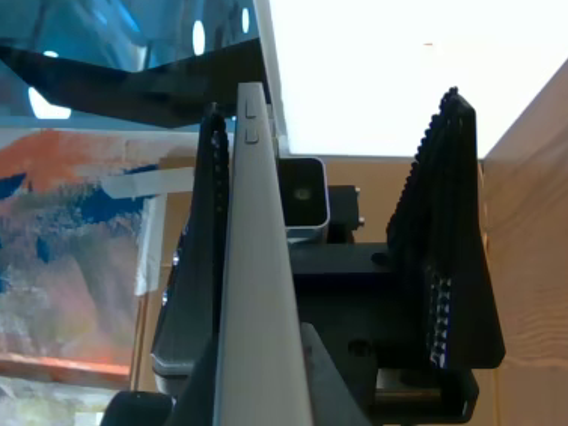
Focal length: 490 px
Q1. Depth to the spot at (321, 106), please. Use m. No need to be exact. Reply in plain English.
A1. Seen from the camera, the spot at (321, 106) lies at a depth of 0.75 m.

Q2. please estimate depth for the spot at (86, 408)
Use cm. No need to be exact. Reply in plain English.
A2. The depth of the spot at (86, 408) is 80 cm.

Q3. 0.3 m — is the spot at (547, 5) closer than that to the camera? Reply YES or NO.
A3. NO

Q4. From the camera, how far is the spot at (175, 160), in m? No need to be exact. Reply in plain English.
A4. From the viewpoint of this photo, the spot at (175, 160) is 0.91 m away.

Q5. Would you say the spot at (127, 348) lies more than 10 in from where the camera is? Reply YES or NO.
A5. YES

